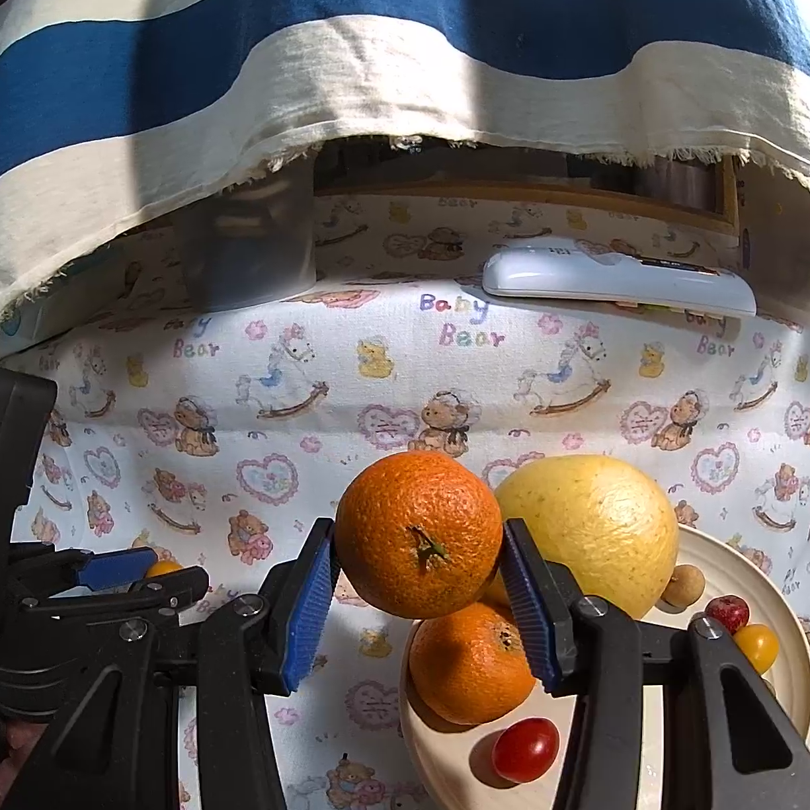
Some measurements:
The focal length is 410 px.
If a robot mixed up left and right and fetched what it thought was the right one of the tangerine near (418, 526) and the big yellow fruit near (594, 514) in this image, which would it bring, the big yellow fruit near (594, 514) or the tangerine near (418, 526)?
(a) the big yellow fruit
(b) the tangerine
b
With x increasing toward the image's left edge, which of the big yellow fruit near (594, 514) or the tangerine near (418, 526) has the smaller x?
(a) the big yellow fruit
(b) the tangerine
a
